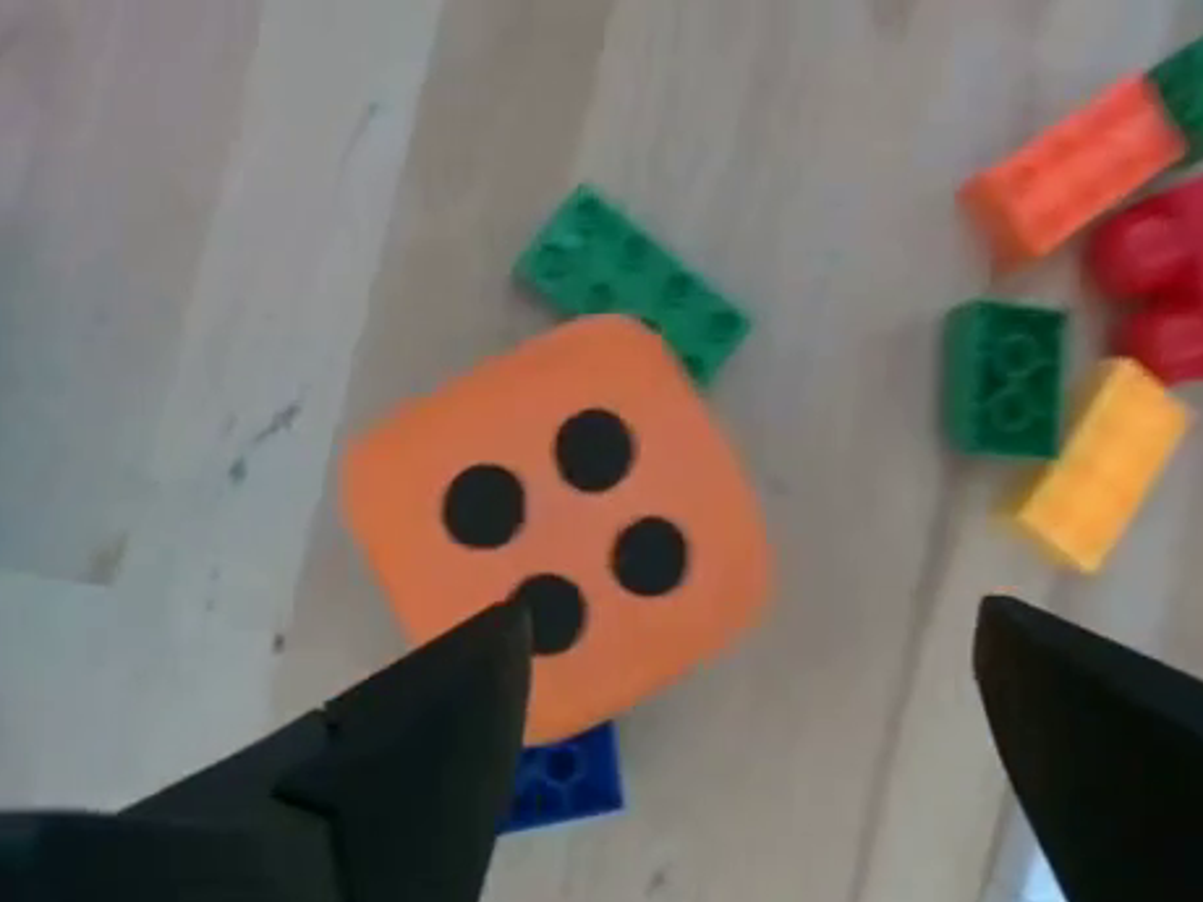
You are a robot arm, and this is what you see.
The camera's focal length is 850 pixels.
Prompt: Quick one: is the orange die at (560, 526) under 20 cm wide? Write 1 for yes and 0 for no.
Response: 1

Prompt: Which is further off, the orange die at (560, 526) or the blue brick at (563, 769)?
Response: Probably the blue brick.

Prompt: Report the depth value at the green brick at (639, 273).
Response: 23.9 cm or so.

